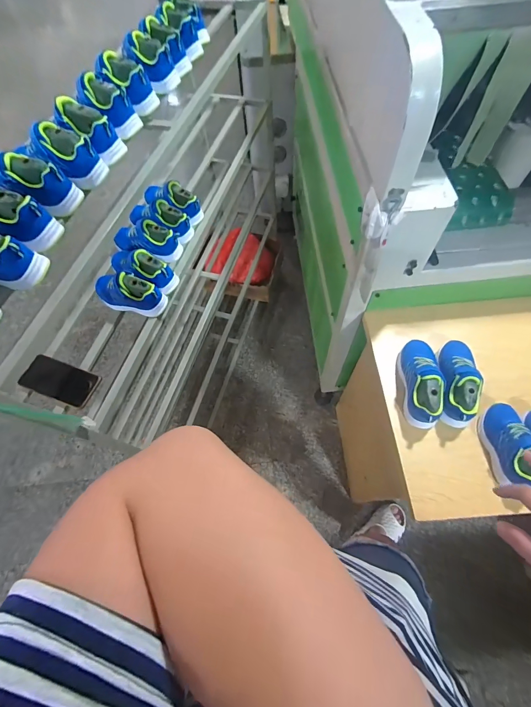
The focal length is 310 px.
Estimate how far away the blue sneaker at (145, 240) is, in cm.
75.5
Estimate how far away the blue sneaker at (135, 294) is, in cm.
69.5
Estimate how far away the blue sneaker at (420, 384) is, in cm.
66.2
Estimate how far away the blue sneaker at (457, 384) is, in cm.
65.6
